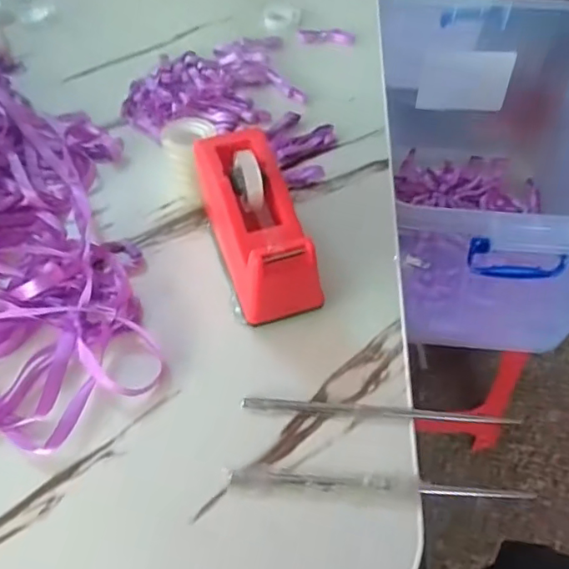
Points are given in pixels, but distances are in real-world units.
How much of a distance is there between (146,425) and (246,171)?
0.193m

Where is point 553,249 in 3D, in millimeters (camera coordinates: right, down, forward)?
(260, -33, 519)

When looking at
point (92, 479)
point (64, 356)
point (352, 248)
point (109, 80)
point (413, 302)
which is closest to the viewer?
point (92, 479)

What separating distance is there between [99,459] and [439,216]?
38.8 cm

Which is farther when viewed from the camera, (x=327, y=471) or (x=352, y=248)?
(x=352, y=248)

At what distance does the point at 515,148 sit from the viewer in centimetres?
90.3

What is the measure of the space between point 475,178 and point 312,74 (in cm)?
37.6

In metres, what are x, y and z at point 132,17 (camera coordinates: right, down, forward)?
(-0.209, -0.365, 0.736)

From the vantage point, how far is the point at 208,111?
55.9cm

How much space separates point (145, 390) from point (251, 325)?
0.288 ft

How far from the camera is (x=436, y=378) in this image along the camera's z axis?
3.787 ft

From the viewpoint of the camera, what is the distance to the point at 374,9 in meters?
0.692

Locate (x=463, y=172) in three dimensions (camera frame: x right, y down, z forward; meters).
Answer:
(0.290, -0.182, 0.869)

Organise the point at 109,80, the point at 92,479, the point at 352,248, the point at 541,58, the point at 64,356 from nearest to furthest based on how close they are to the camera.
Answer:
the point at 92,479 < the point at 64,356 < the point at 352,248 < the point at 109,80 < the point at 541,58

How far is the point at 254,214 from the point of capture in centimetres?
39.5

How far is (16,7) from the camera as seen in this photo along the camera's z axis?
0.683 meters

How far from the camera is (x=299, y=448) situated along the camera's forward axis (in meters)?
0.345

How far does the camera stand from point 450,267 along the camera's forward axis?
74.0 cm

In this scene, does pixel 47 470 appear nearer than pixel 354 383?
Yes

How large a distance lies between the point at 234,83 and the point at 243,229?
0.882ft

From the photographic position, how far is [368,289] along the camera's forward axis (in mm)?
430

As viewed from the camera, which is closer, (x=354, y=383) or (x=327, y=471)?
(x=327, y=471)

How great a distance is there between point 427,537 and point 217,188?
80.6cm
